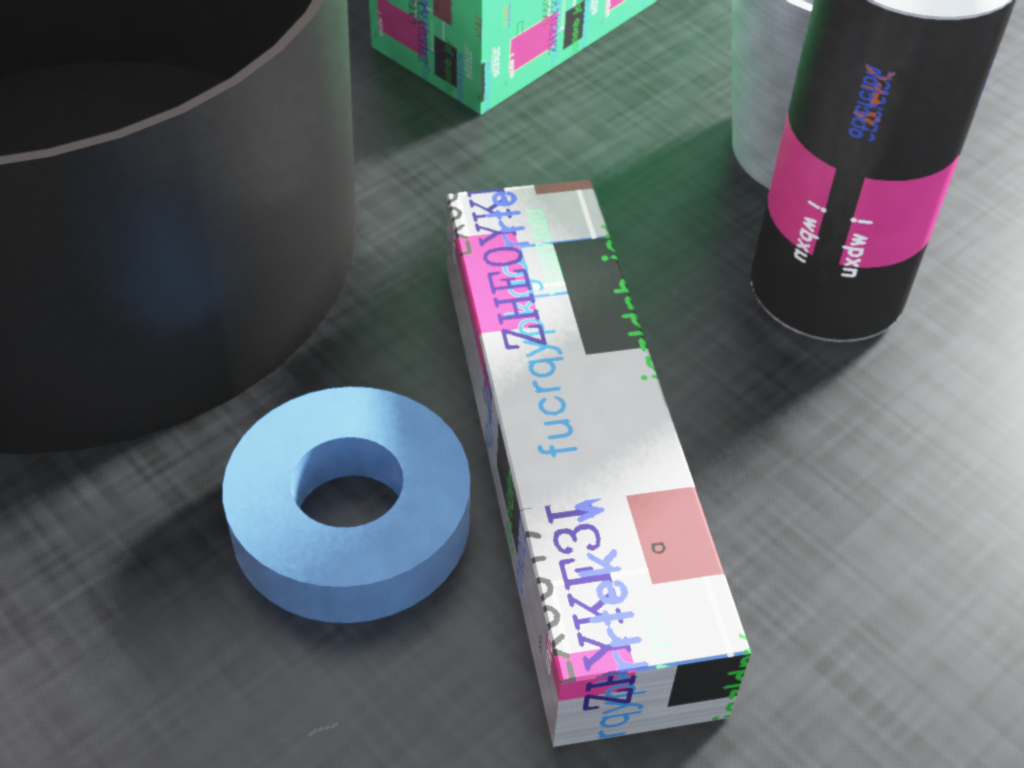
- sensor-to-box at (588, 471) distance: 0.371 m
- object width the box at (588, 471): 0.056 m
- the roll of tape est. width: 0.069 m
